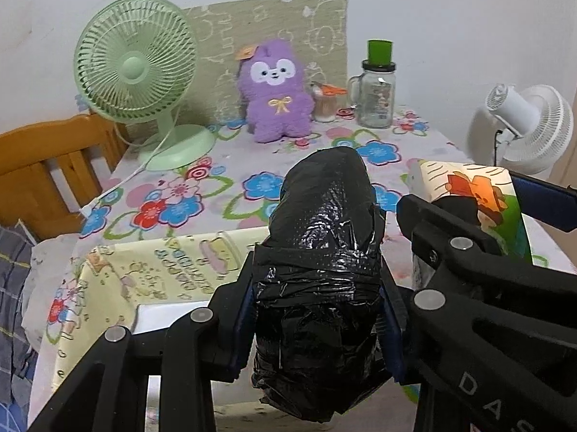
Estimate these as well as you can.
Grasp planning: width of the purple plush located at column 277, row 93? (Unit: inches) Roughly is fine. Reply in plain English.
Approximately 5 inches.
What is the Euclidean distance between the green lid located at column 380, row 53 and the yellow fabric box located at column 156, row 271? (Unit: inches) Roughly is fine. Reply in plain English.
Approximately 21 inches.
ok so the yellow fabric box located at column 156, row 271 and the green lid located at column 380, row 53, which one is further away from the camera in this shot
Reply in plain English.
the green lid
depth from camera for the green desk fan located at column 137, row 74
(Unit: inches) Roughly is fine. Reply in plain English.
15 inches or so.
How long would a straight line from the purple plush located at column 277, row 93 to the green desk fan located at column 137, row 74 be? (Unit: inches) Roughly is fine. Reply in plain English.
My estimate is 11 inches.
